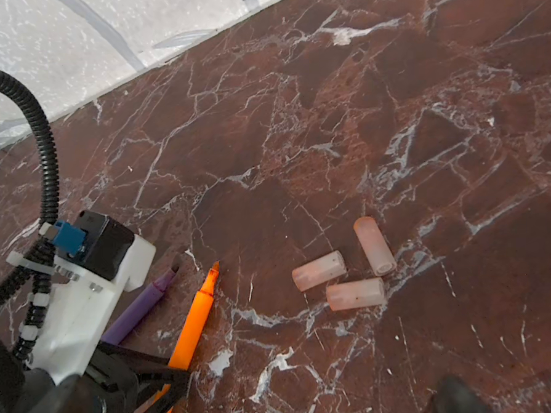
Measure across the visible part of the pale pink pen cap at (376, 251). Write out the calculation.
Real size ≈ 3.8 cm
Edge pixels: (360, 218), (387, 272)
Size in the image = √((387 - 360)² + (272 - 218)²) = 60 px
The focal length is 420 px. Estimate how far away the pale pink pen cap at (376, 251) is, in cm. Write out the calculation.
Distance = focal length · real size / size in the image = 420 · 3.8 / 60 = 26.6 cm
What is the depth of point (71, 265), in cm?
24.7
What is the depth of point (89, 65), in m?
0.64
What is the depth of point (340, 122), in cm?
35.8
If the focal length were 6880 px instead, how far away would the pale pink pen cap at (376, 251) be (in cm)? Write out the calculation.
Distance = focal length · real size / size in the image = 6880 · 3.8 / 60 = 435.7 cm
